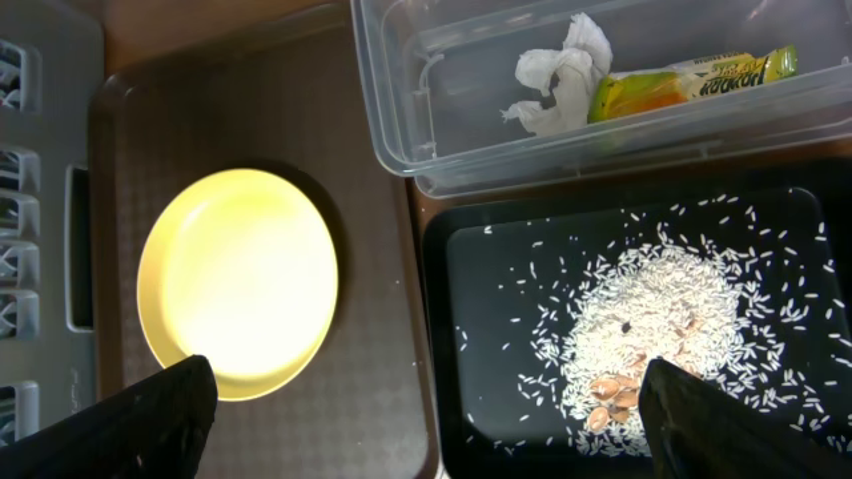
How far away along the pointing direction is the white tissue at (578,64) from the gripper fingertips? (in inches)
9.2 inches.
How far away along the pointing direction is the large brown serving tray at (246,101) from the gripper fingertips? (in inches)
13.0 inches.
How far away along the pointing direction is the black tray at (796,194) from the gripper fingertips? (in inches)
7.7 inches.
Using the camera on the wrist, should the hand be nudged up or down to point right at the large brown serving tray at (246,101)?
Up.
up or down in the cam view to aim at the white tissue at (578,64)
Up.
